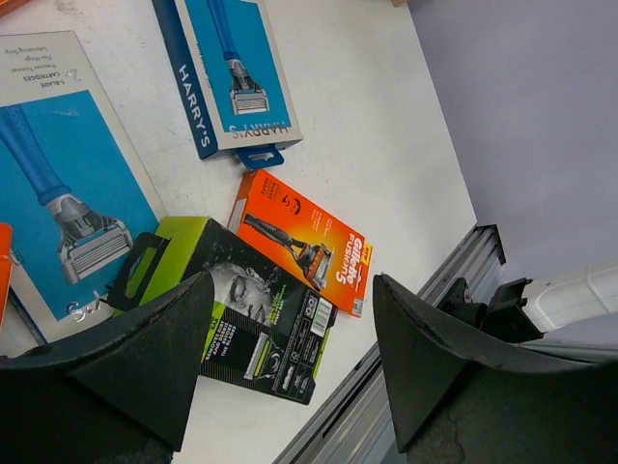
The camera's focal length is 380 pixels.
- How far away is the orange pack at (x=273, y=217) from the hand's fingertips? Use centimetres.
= 23.5
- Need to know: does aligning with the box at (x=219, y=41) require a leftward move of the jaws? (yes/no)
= yes
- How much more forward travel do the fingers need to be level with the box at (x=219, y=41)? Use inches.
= 11.1
